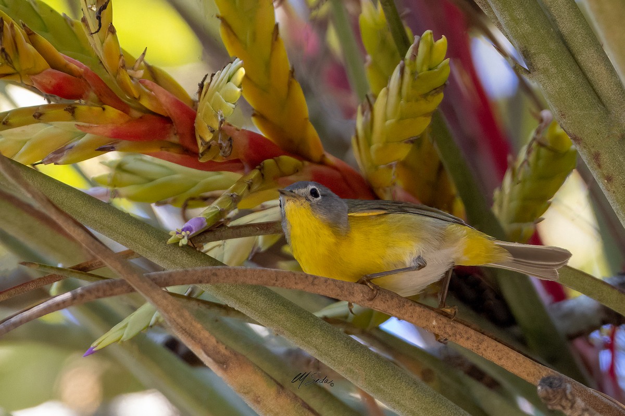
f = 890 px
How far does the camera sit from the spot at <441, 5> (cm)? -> About 35.2 cm.
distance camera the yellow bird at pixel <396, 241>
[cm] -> That's 32.7 cm.
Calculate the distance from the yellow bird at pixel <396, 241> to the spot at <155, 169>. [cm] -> Roughly 9.4 cm in a straight line.
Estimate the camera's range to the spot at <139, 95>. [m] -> 0.252 m from the camera.
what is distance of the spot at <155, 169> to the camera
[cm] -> 28.8 cm from the camera.
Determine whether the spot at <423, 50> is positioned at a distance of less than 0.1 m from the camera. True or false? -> false
